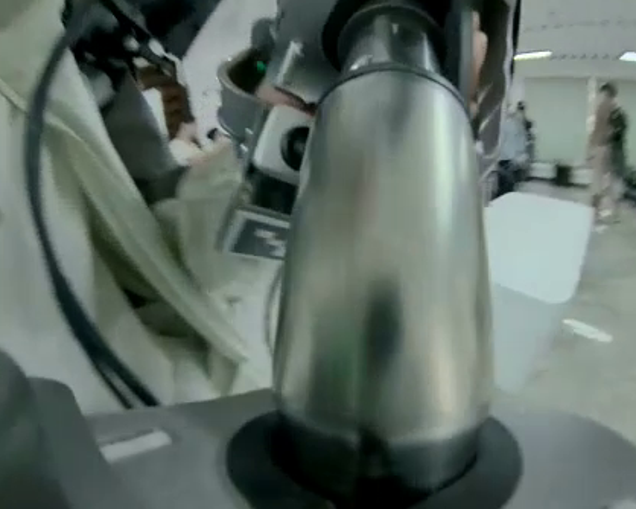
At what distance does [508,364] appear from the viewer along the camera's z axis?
68.7 centimetres

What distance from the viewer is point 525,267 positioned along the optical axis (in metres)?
0.671

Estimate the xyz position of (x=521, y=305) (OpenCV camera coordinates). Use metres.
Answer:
(0.689, 0.184, 0.582)

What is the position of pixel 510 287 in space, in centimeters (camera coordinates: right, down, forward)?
(65.9, 11.9, 61.1)

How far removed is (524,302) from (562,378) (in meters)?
0.647

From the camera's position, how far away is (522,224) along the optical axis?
976 millimetres

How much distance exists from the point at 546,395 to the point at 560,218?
1088 millimetres

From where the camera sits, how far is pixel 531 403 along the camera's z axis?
62.4 cm

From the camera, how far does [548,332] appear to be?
0.522 metres

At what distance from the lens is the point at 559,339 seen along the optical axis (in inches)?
31.49

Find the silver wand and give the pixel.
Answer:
(382,264)

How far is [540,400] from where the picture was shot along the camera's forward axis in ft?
2.000

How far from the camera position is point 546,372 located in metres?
0.694
